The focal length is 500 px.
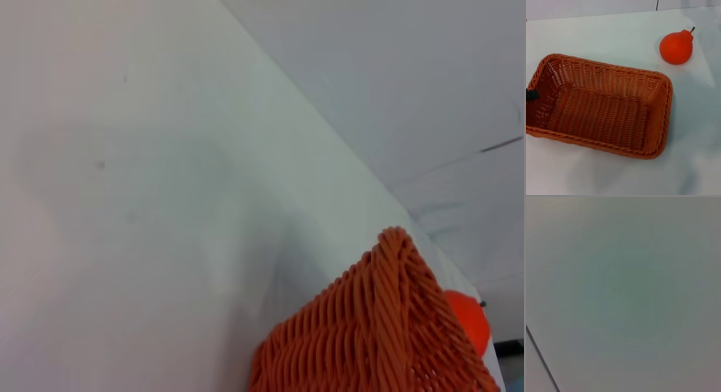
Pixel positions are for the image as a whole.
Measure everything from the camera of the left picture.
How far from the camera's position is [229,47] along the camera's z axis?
1.392ft

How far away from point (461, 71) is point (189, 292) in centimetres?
36.0

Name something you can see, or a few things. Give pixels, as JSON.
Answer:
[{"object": "orange", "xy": [468, 321]}]

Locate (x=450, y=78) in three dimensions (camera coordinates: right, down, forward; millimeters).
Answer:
(190, -117, 492)

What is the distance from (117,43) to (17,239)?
14.9cm

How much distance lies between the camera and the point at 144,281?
0.251 metres

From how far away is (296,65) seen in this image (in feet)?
1.610

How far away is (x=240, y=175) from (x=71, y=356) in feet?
0.608

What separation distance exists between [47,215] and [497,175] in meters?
0.532

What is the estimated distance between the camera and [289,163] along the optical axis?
43.3 cm

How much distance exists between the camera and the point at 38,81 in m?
0.245

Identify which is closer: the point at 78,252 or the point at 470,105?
the point at 78,252

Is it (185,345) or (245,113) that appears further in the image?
(245,113)

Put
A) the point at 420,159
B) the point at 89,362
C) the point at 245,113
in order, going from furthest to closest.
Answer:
the point at 420,159 → the point at 245,113 → the point at 89,362

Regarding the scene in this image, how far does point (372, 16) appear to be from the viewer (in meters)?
0.445

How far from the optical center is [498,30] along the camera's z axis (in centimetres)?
44.9

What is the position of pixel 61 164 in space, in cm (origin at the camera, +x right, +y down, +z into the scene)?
(-9.2, -1.6, 23.7)

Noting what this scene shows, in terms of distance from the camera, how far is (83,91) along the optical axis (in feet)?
0.873
